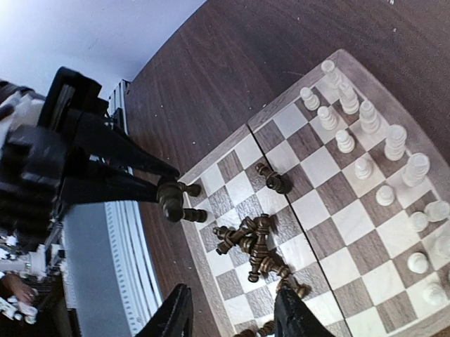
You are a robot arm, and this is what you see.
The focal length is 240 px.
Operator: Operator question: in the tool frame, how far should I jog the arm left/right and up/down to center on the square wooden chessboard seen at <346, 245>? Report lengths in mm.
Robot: Right: 100 mm / down: 49 mm
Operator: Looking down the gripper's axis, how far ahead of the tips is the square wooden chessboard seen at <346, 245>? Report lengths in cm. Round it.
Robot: 8 cm
